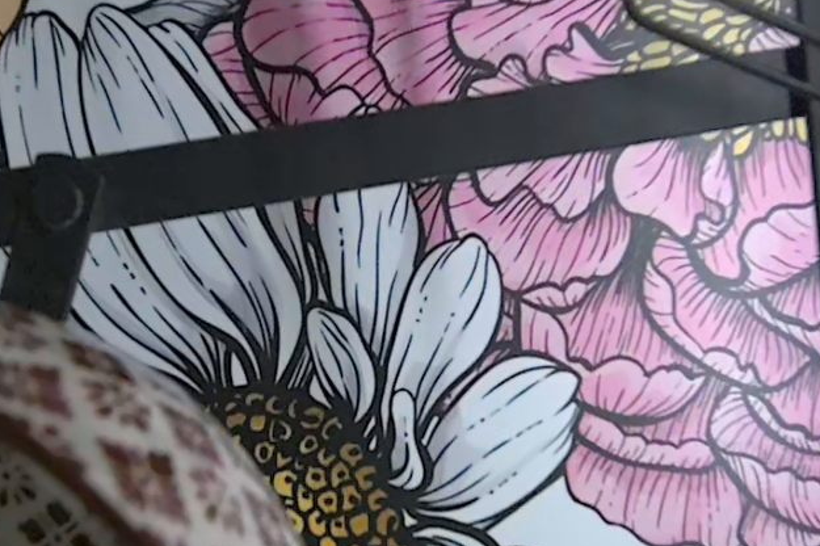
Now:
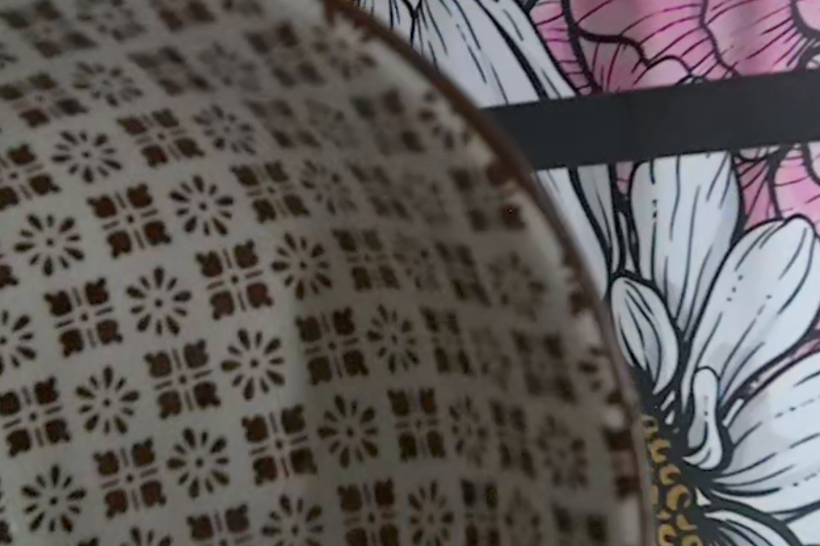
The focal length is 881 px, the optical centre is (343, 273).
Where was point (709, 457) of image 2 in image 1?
[412, 477]
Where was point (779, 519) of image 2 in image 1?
[480, 527]
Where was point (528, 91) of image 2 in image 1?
[207, 124]
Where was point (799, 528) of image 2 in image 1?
[498, 533]
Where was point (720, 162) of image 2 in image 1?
[397, 189]
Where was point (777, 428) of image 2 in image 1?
[471, 440]
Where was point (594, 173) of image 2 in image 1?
[281, 208]
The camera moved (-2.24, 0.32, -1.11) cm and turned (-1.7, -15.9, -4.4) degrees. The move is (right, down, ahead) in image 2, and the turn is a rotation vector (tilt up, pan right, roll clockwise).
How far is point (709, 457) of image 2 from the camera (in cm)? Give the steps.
Same point in image 1: (412, 477)
Lens distortion: small, but non-square pixels can throw off triangulation
Estimated depth ≈ 29.1 cm
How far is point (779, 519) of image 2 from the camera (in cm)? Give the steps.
Same point in image 1: (480, 527)
Lens distortion: small, but non-square pixels can throw off triangulation
Estimated depth ≈ 28.8 cm
